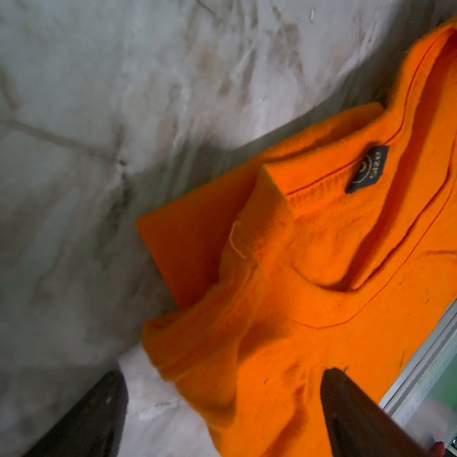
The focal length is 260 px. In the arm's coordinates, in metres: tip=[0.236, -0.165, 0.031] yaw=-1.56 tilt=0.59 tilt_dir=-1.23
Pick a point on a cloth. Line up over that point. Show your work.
Cloth: pixel (337, 237)
Going straight down, the gripper lands at: (201, 349)
Offset right in the image ≈ 0.065 m
Offset up in the image ≈ 0.040 m
Image right, in the arm's axes = (cos(yaw), sin(yaw)) = (cos(-1.56), sin(-1.56)) = (0.011, -1.000)
Image up, in the arm's axes = (-sin(yaw), cos(yaw)) = (1.000, 0.011)
Move = offset right · image right + offset up · image up = 0.065 · (0.011, -1.000) + 0.040 · (1.000, 0.011) = (0.041, -0.065) m
New position = tip + move = (0.236, -0.165) + (0.041, -0.065) = (0.277, -0.230) m
Distance to move = √(0.041² + (-0.065)²) = 0.077 m
Lined up to begin with (within 0.02 m)? 0.077 ≥ 0.02, so no
